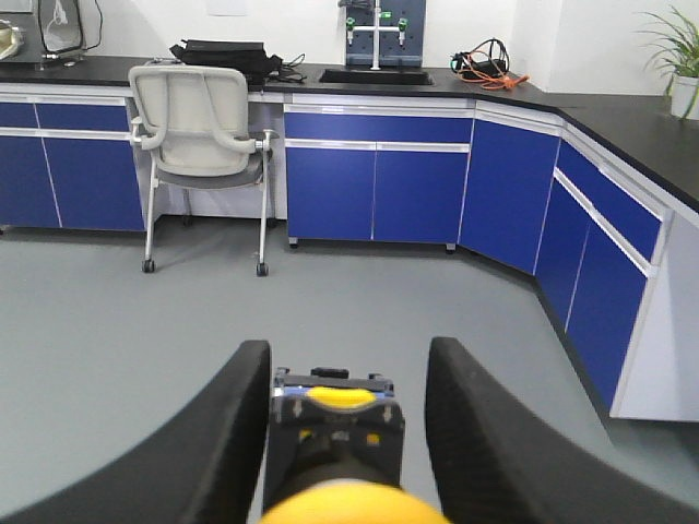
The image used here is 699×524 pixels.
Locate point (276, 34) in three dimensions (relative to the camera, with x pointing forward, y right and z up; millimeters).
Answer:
(2822, -369, 1096)

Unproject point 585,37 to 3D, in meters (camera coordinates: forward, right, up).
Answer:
(2.116, 0.927, 0.807)

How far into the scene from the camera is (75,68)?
2500 millimetres

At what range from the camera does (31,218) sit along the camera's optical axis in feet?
8.41

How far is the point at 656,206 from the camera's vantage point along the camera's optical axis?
1308 mm

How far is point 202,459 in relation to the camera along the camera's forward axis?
72mm

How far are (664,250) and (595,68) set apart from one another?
1.16 metres

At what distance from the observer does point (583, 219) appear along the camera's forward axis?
1.74m

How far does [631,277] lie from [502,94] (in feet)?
3.39

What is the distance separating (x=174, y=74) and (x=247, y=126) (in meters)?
0.32

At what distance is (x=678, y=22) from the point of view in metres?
2.05

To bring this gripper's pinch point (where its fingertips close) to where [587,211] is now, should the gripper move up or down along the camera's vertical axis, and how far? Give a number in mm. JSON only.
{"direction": "up", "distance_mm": 135}

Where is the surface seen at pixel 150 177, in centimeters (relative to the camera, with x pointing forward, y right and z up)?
(251.5, -91.6, 31.2)

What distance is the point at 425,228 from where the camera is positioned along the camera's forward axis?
2468mm

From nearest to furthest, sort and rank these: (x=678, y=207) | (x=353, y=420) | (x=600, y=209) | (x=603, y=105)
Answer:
1. (x=353, y=420)
2. (x=678, y=207)
3. (x=600, y=209)
4. (x=603, y=105)

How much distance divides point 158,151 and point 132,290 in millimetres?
580

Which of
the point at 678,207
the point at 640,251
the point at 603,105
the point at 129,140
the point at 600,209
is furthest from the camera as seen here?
the point at 129,140

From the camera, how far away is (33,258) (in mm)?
2459

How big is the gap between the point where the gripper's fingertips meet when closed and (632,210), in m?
1.50

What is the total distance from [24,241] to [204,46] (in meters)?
1.33

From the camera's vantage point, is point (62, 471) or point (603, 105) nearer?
point (62, 471)

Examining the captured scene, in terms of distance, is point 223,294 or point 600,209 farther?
point 223,294

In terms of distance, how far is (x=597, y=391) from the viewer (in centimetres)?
165.6

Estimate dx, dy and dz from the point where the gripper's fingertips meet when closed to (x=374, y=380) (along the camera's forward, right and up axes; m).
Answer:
(0.004, 0.006, -0.001)

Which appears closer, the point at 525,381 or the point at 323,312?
the point at 525,381

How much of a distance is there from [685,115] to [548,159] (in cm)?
44.3

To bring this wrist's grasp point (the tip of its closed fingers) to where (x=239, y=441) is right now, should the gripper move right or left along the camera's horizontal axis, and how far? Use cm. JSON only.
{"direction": "left", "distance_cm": 1.8}
